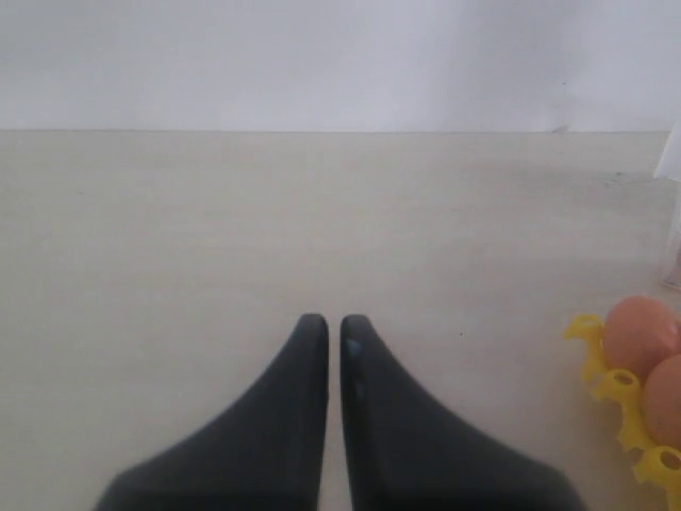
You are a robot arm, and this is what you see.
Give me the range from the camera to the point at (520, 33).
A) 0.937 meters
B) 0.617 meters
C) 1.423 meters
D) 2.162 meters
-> B) 0.617 meters
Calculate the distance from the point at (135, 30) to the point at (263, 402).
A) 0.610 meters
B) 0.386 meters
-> A) 0.610 meters
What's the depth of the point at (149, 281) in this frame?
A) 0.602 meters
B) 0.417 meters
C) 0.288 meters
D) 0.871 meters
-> B) 0.417 meters
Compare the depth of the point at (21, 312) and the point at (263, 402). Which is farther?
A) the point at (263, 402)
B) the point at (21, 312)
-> B) the point at (21, 312)
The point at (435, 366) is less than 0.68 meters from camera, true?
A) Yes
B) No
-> A) Yes
